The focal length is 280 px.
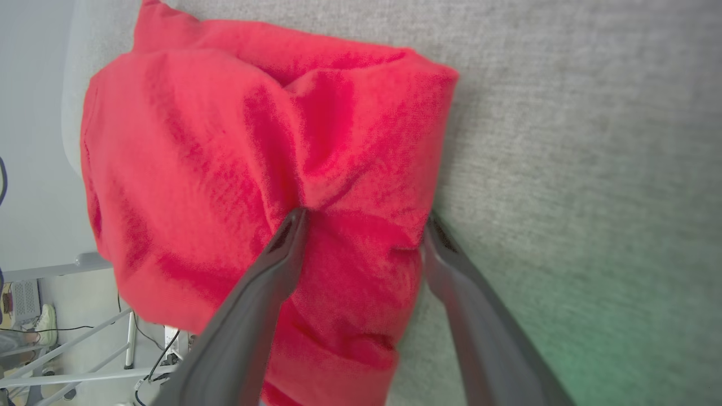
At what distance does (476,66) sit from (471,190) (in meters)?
0.038

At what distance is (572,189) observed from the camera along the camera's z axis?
0.072 m

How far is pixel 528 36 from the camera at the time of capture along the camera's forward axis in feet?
0.248

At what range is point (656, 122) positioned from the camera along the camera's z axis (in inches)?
2.37

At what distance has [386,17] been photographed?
10.0 centimetres

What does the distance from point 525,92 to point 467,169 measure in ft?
0.088

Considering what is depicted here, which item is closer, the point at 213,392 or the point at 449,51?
the point at 213,392

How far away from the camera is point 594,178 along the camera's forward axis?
6.9 centimetres

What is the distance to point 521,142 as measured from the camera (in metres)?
0.079

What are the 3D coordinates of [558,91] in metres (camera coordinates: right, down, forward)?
(0.054, -0.029, 0.073)

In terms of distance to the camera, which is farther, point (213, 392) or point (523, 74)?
point (523, 74)

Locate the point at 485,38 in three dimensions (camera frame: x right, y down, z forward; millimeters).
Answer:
(38, -49, 82)

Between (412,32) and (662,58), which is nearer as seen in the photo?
(662,58)

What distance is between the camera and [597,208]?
6.9cm

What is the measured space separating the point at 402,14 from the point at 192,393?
0.122m

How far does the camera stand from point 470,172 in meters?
0.088
